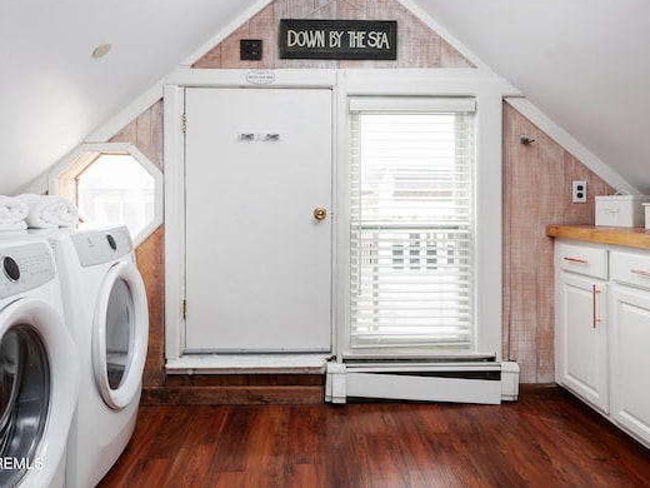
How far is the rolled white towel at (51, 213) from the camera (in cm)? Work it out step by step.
Endpoints: (16, 196), (78, 222)
True size ≈ 25.9 cm
Apparent size = √((78 - 16)² + (222 - 196)²) = 67 px
Focal length ≈ 470 px
Depth = focal length × true size / apparent size = 470 × 25.9 / 67 = 181.7 cm
